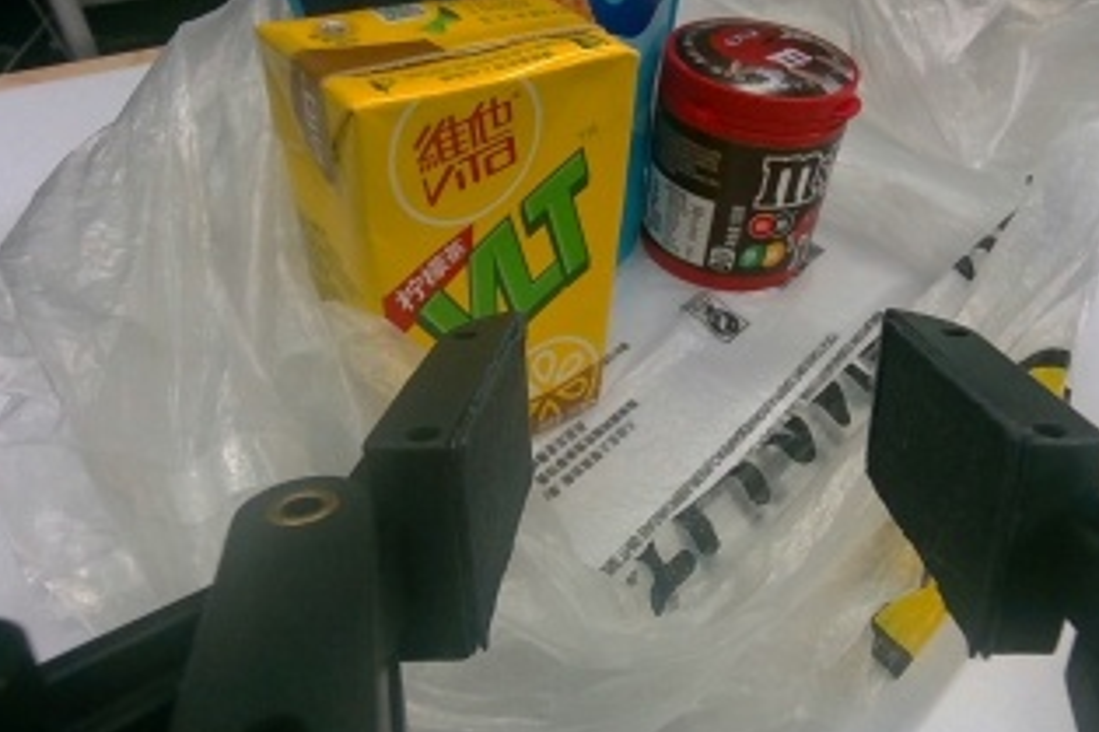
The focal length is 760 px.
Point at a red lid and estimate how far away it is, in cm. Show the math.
Pixel: (761, 78)
Opposite edges: (667, 70), (858, 91)
Size in pixels = sqrt((858 - 667)**2 + (91 - 70)**2) = 192 px
Actual size ~ 6.0 cm
Depth = focal length * actual size / size in pixels = 760 * 6.0 / 192 = 23.8 cm
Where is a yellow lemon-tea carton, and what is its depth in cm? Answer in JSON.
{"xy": [456, 166], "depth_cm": 14.6}
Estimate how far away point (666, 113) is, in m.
0.24
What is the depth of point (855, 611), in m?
0.15
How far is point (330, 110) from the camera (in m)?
0.13
